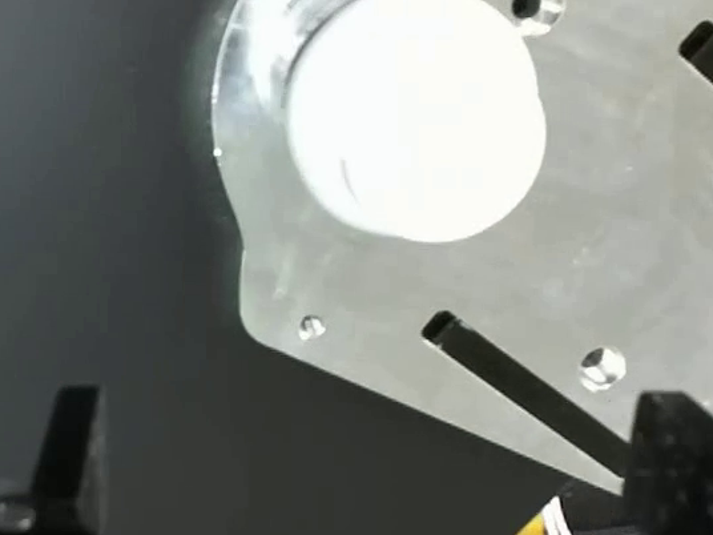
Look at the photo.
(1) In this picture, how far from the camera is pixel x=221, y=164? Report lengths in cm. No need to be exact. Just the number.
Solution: 30
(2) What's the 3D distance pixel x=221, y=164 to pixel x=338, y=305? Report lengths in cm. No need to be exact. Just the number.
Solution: 6
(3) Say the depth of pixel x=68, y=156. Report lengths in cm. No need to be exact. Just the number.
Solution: 30
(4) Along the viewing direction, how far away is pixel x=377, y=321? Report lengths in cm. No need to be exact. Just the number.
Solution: 32
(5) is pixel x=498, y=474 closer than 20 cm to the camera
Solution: No.
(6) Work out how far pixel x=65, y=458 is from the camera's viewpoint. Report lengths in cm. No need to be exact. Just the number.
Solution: 13
